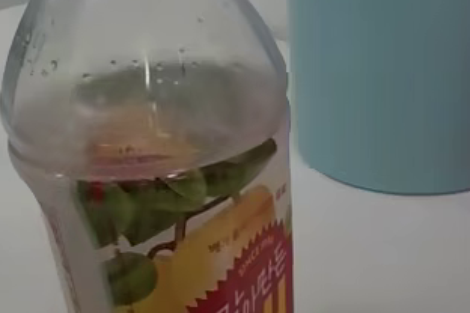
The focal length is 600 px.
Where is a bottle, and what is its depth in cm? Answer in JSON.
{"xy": [152, 127], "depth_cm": 11.8}
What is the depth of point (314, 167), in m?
0.391
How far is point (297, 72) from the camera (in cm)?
38.2
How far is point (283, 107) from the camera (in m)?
0.139
